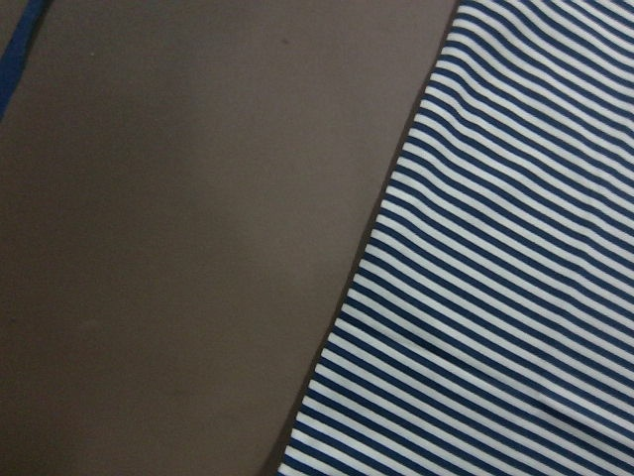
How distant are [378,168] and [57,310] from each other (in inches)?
5.47

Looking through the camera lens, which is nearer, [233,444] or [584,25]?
[233,444]

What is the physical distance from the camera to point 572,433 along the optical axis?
19.1 centimetres

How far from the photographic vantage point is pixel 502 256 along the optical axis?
192 millimetres

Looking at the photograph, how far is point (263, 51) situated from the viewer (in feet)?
0.623

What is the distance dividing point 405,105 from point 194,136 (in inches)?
3.45

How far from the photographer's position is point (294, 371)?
0.600ft

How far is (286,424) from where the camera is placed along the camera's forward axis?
0.594ft

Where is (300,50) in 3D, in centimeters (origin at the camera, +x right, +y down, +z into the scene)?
(-0.7, -7.9, 19.1)

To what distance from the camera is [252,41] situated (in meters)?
0.190

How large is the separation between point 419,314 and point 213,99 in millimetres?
121

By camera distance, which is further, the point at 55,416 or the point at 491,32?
the point at 491,32

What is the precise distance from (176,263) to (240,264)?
25 millimetres

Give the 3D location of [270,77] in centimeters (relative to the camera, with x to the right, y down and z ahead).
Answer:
(-1.9, -6.7, 18.9)

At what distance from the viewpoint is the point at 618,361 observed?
0.637ft

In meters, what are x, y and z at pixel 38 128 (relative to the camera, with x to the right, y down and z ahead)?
(-0.111, -0.045, 0.182)

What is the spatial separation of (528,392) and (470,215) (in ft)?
0.252

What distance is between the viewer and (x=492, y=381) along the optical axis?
0.189 m

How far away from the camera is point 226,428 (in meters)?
0.179

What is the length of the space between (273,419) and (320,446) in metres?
0.021
